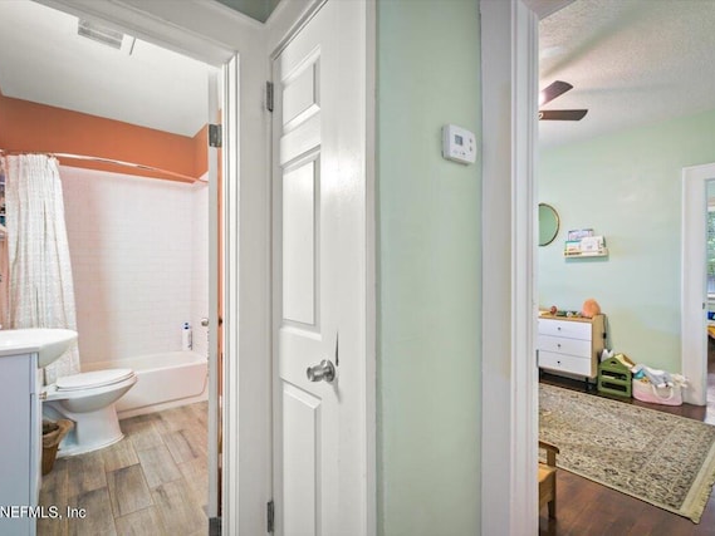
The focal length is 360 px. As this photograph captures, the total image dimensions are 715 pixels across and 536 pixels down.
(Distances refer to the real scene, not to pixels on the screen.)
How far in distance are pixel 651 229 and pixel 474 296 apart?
129 inches

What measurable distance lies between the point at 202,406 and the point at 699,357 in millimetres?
4228

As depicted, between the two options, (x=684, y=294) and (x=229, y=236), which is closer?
(x=229, y=236)

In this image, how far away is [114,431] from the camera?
96.8 inches

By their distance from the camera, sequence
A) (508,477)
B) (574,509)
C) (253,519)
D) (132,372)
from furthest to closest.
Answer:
(132,372)
(574,509)
(253,519)
(508,477)

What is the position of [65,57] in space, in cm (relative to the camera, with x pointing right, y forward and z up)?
(-183, 221, 133)

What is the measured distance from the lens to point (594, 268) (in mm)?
3694

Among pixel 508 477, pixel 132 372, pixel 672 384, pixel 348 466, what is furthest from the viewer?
pixel 672 384

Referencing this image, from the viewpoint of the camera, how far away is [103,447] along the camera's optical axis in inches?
92.8

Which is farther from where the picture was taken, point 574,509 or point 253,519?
point 574,509

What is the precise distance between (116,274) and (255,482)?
2739 millimetres

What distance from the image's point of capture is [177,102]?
2.82 meters

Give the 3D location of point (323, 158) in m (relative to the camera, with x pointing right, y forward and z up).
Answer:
(-0.09, 0.98, 0.30)

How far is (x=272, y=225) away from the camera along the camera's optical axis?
1.31 meters

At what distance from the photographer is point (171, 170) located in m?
3.46

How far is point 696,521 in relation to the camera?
66.5 inches

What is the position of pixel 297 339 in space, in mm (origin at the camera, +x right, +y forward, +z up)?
(-198, 1168, -234)

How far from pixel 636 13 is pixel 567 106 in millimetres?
1105

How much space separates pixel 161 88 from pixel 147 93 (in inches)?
6.5

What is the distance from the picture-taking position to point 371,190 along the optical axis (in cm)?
83

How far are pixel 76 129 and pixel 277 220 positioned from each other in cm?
283

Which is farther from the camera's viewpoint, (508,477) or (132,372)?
(132,372)

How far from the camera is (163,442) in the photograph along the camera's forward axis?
2452 mm
